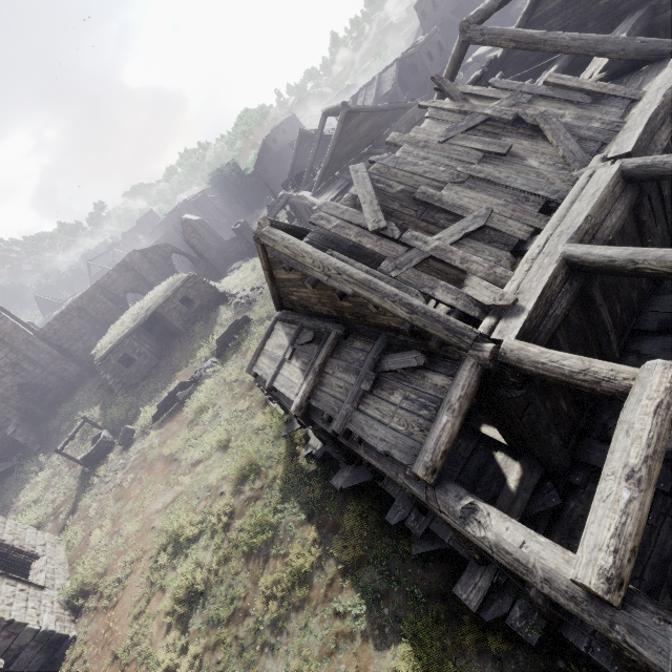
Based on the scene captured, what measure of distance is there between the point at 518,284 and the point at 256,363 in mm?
9017

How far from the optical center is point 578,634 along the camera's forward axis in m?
5.00

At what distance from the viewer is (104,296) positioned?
28047mm

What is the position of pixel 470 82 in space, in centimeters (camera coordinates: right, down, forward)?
(370, -695, 921)

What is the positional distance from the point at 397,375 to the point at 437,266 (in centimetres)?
231

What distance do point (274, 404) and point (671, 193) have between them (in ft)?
45.6

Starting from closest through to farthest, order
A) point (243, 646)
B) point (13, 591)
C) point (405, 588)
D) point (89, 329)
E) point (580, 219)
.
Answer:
point (580, 219)
point (405, 588)
point (243, 646)
point (13, 591)
point (89, 329)

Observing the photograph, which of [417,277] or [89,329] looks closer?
[417,277]

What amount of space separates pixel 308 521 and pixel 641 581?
7.25 metres

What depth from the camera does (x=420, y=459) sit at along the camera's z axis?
531 cm

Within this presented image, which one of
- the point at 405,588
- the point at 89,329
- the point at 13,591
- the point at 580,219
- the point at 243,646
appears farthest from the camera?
the point at 89,329

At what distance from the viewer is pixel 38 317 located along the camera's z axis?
218 feet

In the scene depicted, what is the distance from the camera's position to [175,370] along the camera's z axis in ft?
70.4

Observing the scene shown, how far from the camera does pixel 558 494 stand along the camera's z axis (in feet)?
20.1

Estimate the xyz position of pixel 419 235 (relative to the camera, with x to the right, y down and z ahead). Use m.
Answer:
(1.73, -2.07, 6.95)

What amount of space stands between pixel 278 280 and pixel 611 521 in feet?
28.1

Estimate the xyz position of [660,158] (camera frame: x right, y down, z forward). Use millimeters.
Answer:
(5660, -3099, 5852)

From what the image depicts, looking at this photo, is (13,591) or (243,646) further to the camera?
(13,591)

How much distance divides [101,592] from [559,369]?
15617 mm

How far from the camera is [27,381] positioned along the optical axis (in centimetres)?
2517

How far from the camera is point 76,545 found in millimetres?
14422

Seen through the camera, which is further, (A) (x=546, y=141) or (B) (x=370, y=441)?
(A) (x=546, y=141)

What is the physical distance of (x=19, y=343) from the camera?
80.9ft
